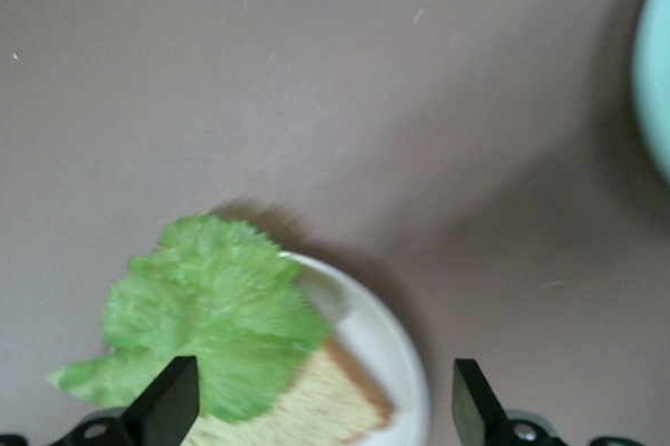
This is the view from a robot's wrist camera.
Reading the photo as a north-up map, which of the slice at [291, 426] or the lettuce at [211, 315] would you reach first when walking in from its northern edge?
the lettuce
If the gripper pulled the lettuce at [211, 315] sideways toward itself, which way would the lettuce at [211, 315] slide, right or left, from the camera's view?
right
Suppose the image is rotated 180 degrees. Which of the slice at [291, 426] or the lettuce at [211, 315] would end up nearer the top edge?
the slice
